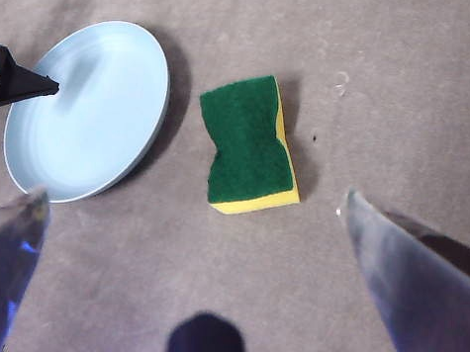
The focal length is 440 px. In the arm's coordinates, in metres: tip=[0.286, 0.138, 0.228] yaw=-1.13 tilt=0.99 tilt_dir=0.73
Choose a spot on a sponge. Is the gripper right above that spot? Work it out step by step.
Sponge: pixel (248, 141)
Where the gripper would land: (323, 309)
Offset right in the image ≈ -0.035 m
Offset up in the image ≈ 0.116 m
Image right, in the arm's axes = (cos(yaw), sin(yaw)) = (cos(-1.13), sin(-1.13)) = (0.427, -0.904)
Image up, in the arm's axes = (-sin(yaw), cos(yaw)) = (0.904, 0.427)
Move = offset right × image right + offset up × image up = -0.035 × (0.427, -0.904) + 0.116 × (0.904, 0.427) = (0.090, 0.081) m
New position = tip + move = (0.286, 0.138) + (0.090, 0.081) = (0.376, 0.219) m
Length of the move = √(0.090² + 0.081²) = 0.121 m
Lined up (within 0.02 m)? 0.121 ≥ 0.02, so no
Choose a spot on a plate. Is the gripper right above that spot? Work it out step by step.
Plate: pixel (88, 115)
Where the gripper would land: (323, 309)
Offset right in the image ≈ -0.217 m
Offset up in the image ≈ 0.199 m
Image right, in the arm's axes = (cos(yaw), sin(yaw)) = (cos(-1.13), sin(-1.13)) = (0.427, -0.904)
Image up, in the arm's axes = (-sin(yaw), cos(yaw)) = (0.904, 0.427)
Move = offset right × image right + offset up × image up = -0.217 × (0.427, -0.904) + 0.199 × (0.904, 0.427) = (0.087, 0.281) m
New position = tip + move = (0.286, 0.138) + (0.087, 0.281) = (0.373, 0.419) m
Length of the move = √(0.087² + 0.281²) = 0.294 m
Lined up (within 0.02 m)? 0.294 ≥ 0.02, so no
